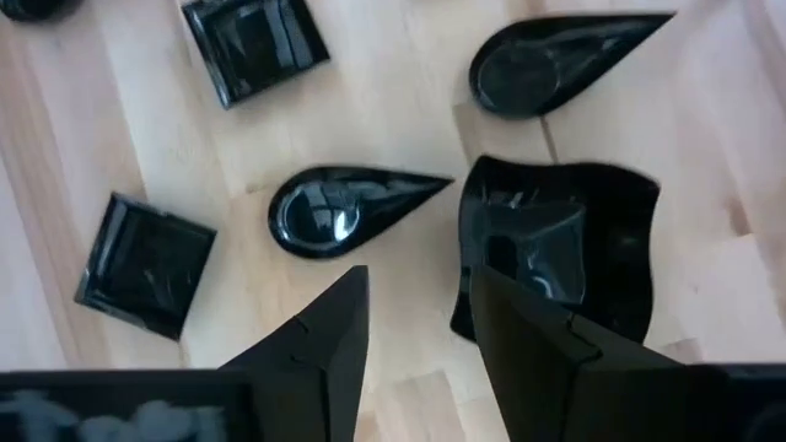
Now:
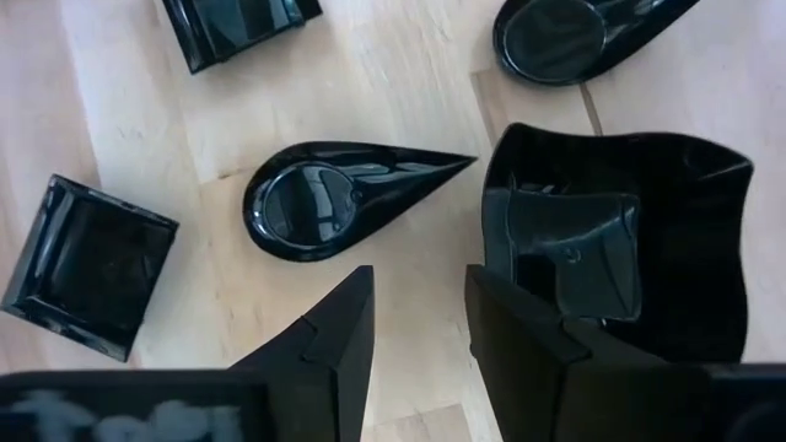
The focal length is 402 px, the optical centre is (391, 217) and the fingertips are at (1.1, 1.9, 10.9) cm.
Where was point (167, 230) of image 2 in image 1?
[206, 236]
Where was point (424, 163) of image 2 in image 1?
[412, 184]
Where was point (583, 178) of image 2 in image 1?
[539, 194]
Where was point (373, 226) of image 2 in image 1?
[375, 231]
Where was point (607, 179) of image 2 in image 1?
[557, 195]
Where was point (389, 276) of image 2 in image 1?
[387, 271]
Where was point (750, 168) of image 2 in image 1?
[658, 191]
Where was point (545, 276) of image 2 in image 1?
[509, 269]
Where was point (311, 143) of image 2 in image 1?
[322, 166]
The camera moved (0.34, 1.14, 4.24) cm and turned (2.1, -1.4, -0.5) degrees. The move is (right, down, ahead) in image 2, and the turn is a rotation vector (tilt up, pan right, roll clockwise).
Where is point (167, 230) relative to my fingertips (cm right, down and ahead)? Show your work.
In image 1: (206, 236)
Lens distortion: small
With the camera's turn undone = (206, 236) rotated by (-2.1, 1.4, 0.5) degrees = (217, 249)
Parallax in x = 217 - 167 = 50 px
Pixels from centre = 217 - 391 = -174 px
Depth = (focal length * move right - pixels from centre * move ahead) / parallax = (402 * 0.34 - (-174) * 4.24) / 50 = (136.68 - (-737.76)) / 50 = 874.44 / 50 = 17.5 cm
Right of the camera = (x - centre x) * depth / focal length = (167 - 391) * 17.5 / 402 = -9.8 cm
Down from the camera = (y - centre y) * depth / focal length = (230 - 217) * 17.5 / 402 = 0.6 cm
Offset = (right, down, depth) - fingertips = (-9.8, 0.6, 17.5) - (1.1, 1.9, 10.9) = (-10.9, -1.3, 6.6) cm
Is that point where the fingertips would close? no
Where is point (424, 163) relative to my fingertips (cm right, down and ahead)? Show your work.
In image 1: (412, 184)
Lens distortion: small
With the camera's turn undone = (412, 184) rotated by (-2.1, 1.4, 0.5) degrees = (422, 199)
Parallax in y = 199 - 163 = 36 px
Pixels from centre = 199 - 217 = -18 px
Depth = (focal length * move down - pixels from centre * move ahead) / parallax = (402 * 1.14 - (-18) * 4.24) / 36 = (458.28 - (-76.32)) / 36 = 534.6 / 36 = 14.9 cm
Right of the camera = (x - centre x) * depth / focal length = (424 - 391) * 14.9 / 402 = 1.2 cm
Down from the camera = (y - centre y) * depth / focal length = (163 - 217) * 14.9 / 402 = -2.0 cm
Offset = (right, down, depth) - fingertips = (1.2, -2.0, 14.9) - (1.1, 1.9, 10.9) = (0.1, -3.9, 4.0) cm
Is that point where the fingertips would close? no
